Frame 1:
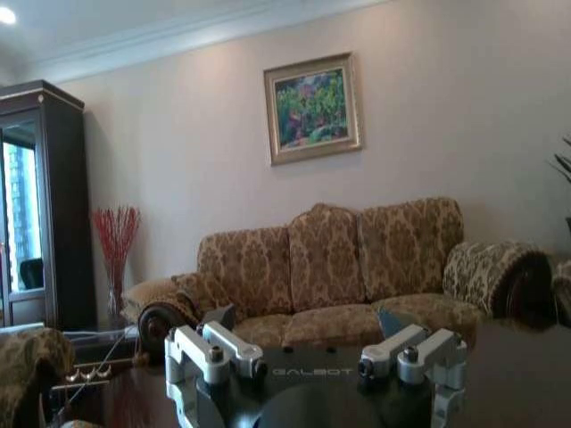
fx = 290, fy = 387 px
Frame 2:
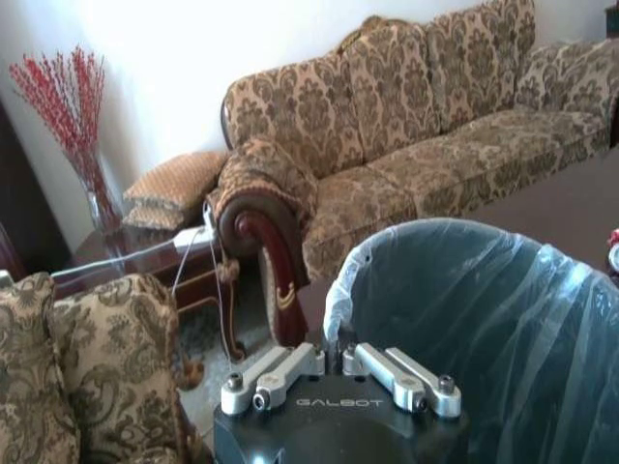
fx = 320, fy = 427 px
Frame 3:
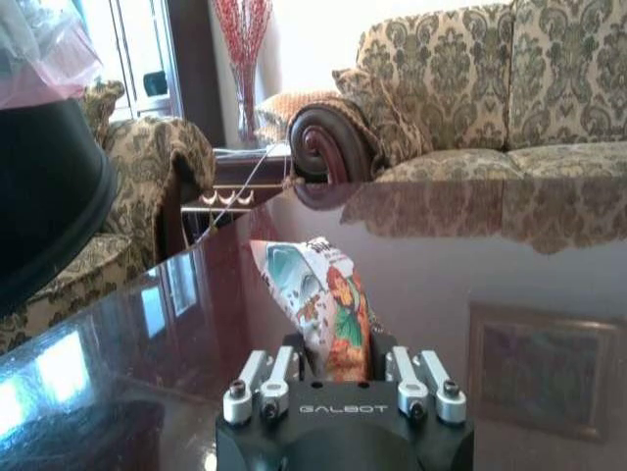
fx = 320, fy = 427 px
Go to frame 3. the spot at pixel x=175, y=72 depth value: 2.06 metres
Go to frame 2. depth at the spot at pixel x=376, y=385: 0.19 metres
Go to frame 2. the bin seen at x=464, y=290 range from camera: 0.32 metres
